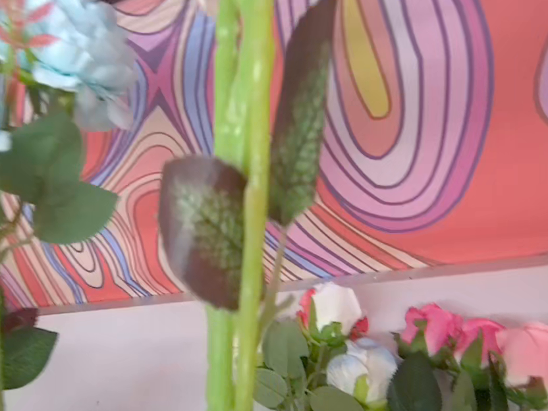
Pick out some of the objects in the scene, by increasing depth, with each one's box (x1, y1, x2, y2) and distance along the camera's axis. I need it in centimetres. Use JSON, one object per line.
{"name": "pink artificial rose", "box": [454, 318, 505, 367], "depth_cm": 38.3}
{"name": "pink artificial rose", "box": [400, 304, 463, 357], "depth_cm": 41.1}

